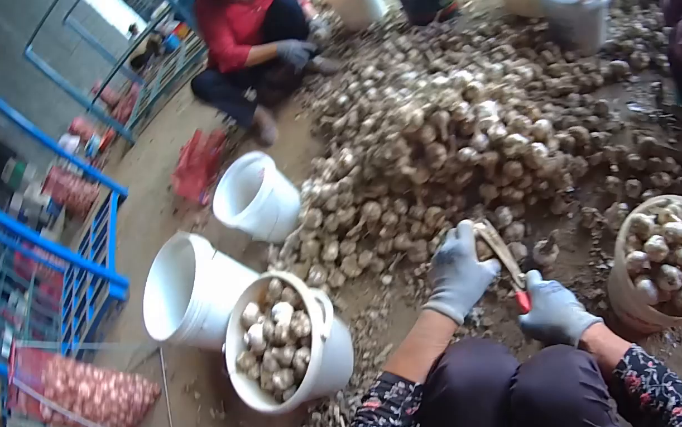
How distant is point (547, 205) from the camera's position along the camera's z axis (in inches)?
29.87

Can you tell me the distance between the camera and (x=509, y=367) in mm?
332

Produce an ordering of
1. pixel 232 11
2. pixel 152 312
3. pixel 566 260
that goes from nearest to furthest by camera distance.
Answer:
pixel 566 260, pixel 152 312, pixel 232 11

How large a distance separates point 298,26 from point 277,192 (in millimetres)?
768

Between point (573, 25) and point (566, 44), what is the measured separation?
0.087 m

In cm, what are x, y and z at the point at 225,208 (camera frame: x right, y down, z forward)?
(-40.1, -2.0, 114.0)

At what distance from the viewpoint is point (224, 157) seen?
5.618 feet

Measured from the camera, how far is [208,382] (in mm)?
1135

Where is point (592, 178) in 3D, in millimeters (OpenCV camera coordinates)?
(672, -106, 742)

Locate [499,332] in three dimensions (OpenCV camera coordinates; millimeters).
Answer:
(369, 283, 716)

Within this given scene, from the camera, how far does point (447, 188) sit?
0.869 meters

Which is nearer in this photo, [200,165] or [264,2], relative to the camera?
[264,2]

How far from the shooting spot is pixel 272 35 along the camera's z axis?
1355mm

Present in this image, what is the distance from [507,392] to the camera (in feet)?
1.018

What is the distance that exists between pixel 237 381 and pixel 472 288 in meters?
0.631

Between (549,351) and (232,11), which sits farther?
(232,11)

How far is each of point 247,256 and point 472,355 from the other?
3.498 ft

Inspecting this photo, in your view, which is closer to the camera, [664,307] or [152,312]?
[664,307]

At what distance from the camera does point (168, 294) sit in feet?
2.824

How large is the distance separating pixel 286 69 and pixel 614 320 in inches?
68.58

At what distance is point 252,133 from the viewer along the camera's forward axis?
1.643 metres

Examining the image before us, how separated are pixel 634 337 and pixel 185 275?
1.130 m

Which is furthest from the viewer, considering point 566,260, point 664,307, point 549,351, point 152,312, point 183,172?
point 183,172
